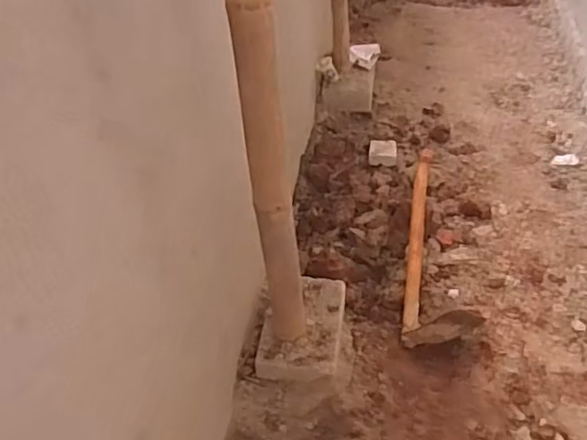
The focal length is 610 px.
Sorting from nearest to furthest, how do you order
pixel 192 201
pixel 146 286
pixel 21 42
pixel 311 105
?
pixel 21 42 < pixel 146 286 < pixel 192 201 < pixel 311 105

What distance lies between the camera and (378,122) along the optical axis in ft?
8.29

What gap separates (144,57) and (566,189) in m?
1.76

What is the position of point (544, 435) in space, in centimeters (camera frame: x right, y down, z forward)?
(62.8, 53.9, 153.3)

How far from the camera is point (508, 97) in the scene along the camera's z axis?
8.895 ft

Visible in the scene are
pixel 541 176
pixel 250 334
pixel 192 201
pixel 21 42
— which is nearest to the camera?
pixel 21 42

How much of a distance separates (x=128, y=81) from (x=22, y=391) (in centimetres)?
43.6

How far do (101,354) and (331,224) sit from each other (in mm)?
1292

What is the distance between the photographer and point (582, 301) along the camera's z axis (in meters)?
1.81

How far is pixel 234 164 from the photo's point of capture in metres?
1.28

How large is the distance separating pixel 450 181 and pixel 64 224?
1731 mm

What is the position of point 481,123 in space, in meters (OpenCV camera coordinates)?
(0.784, -0.401, 2.552)

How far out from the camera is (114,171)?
84.8cm

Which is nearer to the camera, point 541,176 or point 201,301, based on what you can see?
point 201,301

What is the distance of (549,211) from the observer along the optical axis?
212.4 centimetres

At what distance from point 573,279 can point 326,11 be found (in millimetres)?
1303

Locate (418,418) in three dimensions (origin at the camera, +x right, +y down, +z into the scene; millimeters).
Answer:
(328, 524, 1608)

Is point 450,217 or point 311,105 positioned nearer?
point 450,217

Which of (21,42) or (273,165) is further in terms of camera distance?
(273,165)

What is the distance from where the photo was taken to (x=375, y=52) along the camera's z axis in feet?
8.73

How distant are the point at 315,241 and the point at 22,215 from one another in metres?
1.45

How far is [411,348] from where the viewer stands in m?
1.78

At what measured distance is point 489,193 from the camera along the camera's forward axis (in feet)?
7.22
